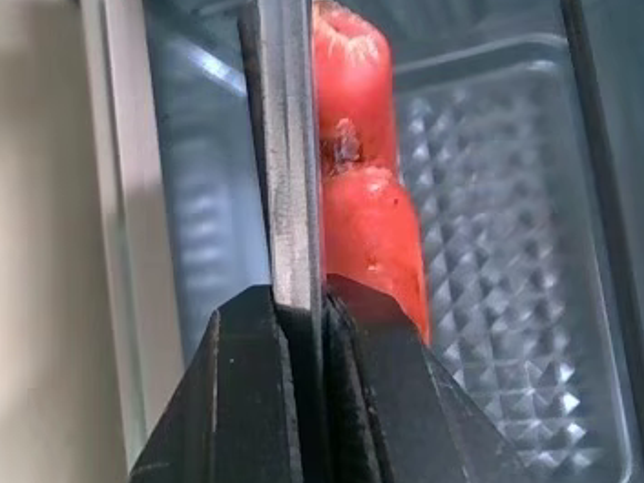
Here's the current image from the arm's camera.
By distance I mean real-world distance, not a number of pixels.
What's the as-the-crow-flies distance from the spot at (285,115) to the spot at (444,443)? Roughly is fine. 4 cm
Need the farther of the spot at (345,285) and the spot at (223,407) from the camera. The spot at (345,285)
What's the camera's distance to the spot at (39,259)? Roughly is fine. 22 cm
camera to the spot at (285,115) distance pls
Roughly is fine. 9 cm
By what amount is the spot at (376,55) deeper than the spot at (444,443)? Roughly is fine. 5 cm
